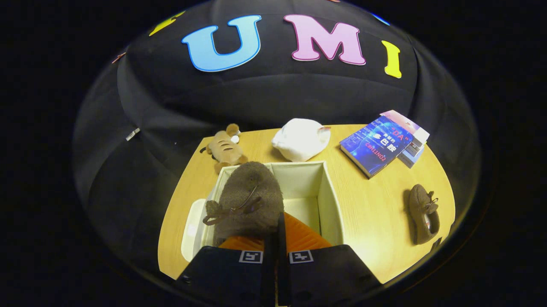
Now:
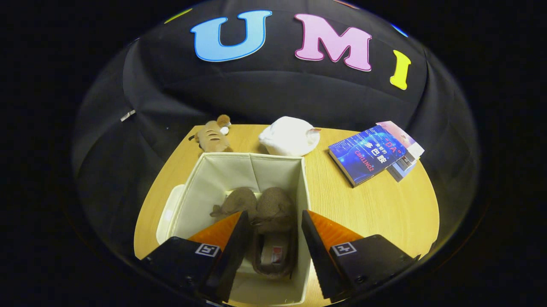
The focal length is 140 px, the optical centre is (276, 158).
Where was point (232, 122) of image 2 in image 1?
[241, 130]
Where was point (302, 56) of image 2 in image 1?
[299, 58]
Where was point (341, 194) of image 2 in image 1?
[359, 187]
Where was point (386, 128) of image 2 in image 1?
[391, 117]
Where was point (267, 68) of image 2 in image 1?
[267, 73]
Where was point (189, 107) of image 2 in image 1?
[194, 120]
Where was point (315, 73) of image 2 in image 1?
[314, 73]
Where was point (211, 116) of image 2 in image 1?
[219, 126]
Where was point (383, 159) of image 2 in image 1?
[393, 148]
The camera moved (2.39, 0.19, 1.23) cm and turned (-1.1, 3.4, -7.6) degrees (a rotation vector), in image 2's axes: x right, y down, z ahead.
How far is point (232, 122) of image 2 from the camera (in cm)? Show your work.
In image 1: (241, 130)
Lens distortion: too large to triangulate
Estimated depth ≈ 65.2 cm
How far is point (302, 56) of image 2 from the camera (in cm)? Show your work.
In image 1: (299, 58)
Lens distortion: too large to triangulate
Estimated depth ≈ 39.2 cm
